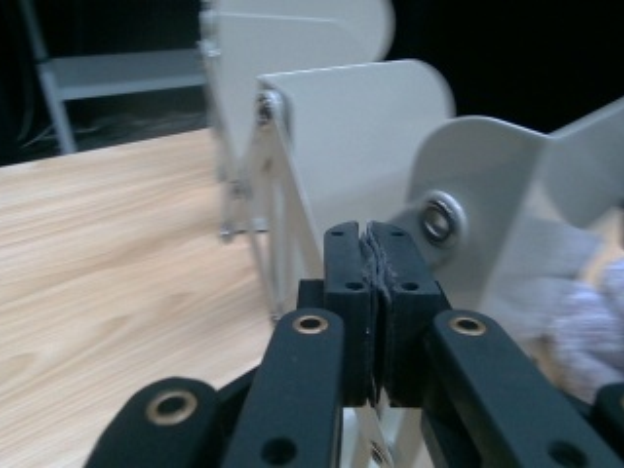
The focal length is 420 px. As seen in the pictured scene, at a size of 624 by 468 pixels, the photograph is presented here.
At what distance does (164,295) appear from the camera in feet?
0.883

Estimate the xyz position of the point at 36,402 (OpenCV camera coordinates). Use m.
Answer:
(-0.133, 0.081, 0.206)

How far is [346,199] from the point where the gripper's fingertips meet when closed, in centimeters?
9.5

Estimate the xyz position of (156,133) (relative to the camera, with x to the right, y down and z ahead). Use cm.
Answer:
(-68.8, -44.7, 189.6)

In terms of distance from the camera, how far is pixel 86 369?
223 mm

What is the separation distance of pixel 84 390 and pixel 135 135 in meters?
1.851

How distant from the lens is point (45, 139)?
163.3 centimetres

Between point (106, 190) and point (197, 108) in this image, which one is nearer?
point (106, 190)

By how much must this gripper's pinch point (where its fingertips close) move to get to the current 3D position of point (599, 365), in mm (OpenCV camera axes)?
(123, 54, 81)

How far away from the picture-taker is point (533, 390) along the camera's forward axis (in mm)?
55

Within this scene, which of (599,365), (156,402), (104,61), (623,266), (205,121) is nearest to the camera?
(156,402)

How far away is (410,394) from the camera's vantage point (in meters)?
0.080

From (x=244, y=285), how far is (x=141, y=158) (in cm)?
20.8

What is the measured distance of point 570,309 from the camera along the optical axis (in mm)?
211

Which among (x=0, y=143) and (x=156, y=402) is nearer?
(x=156, y=402)

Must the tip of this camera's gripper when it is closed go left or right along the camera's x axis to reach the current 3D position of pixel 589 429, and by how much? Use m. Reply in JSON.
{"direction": "right", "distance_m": 0.020}

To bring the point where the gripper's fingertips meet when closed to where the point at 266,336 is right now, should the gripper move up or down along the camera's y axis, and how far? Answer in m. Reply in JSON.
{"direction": "down", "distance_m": 0.052}

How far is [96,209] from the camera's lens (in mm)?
340

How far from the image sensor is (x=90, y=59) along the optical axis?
1559 mm

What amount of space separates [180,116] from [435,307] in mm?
2167

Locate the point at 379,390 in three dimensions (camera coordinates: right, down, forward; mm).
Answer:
(14, 32, 86)

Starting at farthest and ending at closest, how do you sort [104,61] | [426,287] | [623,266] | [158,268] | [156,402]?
1. [104,61]
2. [158,268]
3. [623,266]
4. [426,287]
5. [156,402]

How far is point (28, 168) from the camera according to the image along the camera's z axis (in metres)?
0.382

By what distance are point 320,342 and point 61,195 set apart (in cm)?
35.6

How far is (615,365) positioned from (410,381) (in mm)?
169

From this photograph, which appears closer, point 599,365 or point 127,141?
point 599,365

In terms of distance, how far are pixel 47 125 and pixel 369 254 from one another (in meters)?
1.880
